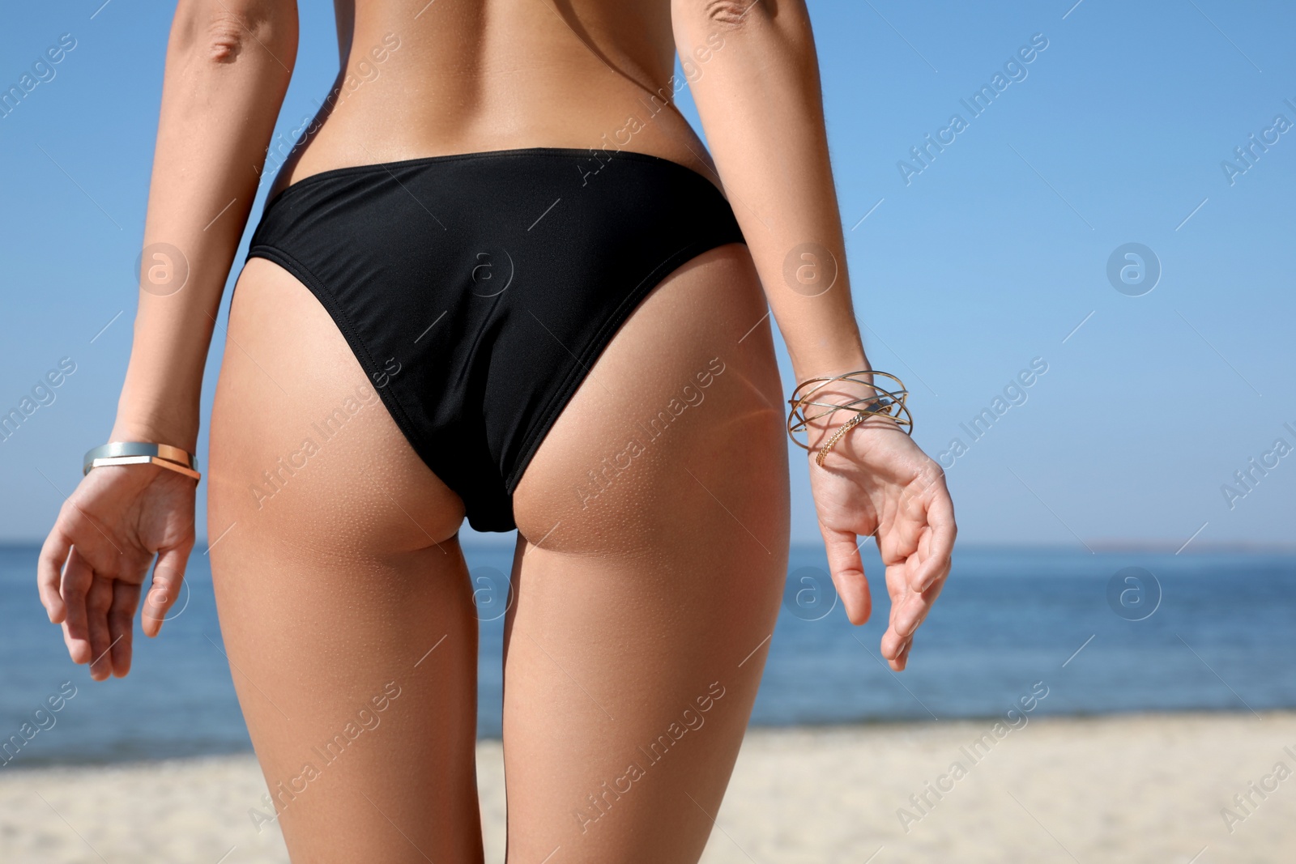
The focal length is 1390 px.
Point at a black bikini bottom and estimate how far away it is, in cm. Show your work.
Location: (489, 287)
Edges: (341, 330), (734, 222)
Apparent size = √((734 - 341)² + (330 - 222)²) = 408 px
Actual size ≈ 26.0 cm
Depth = focal length × actual size / apparent size = 1390 × 26.0 / 408 = 88.6 cm
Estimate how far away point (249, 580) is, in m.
0.900
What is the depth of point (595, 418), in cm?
85.2
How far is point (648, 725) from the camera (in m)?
0.866
